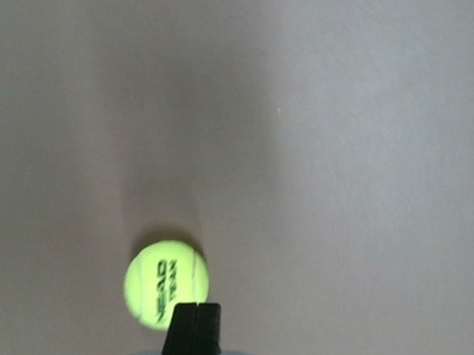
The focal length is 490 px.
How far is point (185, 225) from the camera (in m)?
0.37
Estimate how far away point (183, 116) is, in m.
0.35
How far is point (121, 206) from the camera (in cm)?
37.1
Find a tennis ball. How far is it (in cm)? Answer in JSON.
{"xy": [168, 274], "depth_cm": 33.4}
